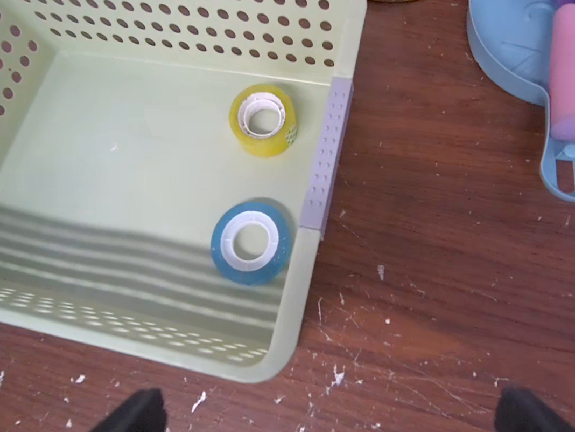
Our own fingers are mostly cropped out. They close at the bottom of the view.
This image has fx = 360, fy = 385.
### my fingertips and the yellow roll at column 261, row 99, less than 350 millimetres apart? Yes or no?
Yes

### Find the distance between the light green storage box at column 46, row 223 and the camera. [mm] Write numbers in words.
Two hundred eighty-six millimetres

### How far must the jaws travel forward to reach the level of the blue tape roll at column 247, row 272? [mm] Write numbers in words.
One hundred forty-one millimetres

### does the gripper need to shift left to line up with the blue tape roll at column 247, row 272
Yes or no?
Yes

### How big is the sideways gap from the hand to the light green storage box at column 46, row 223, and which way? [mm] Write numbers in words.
Two hundred nineteen millimetres left

